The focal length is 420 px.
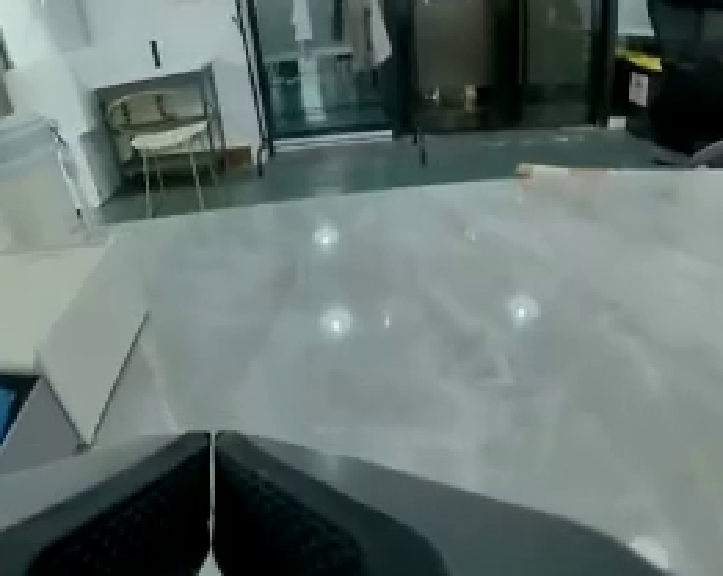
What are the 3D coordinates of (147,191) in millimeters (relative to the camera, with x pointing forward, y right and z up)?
(2188, -1240, 568)

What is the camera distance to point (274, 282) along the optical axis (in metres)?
0.397

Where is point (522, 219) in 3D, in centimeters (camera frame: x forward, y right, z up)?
(46.8, 17.8, 7.1)

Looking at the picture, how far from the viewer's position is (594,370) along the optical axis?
30.1 cm

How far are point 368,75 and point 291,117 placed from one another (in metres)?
0.609

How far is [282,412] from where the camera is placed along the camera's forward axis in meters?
0.280

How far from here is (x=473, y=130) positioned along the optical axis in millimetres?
3015

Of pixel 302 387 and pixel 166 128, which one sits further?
pixel 166 128

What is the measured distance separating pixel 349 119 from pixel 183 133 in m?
1.341

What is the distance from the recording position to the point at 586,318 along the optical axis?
13.38 inches

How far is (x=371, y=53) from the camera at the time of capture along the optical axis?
213.0 cm

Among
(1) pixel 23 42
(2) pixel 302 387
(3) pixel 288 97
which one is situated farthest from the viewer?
(3) pixel 288 97

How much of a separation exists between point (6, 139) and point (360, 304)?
356mm

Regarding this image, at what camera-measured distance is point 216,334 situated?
337mm

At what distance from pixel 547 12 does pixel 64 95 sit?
3.211 meters

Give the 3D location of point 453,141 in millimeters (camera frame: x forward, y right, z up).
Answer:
(2849, 661, 973)

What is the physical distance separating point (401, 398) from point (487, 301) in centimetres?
12.2

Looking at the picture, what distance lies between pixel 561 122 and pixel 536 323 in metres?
3.298

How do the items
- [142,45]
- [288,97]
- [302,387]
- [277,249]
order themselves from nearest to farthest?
[302,387], [277,249], [142,45], [288,97]

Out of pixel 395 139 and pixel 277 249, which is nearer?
pixel 277 249

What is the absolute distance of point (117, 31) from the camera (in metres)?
1.997

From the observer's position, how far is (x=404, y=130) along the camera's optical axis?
2.946 m

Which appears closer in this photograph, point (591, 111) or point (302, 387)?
point (302, 387)
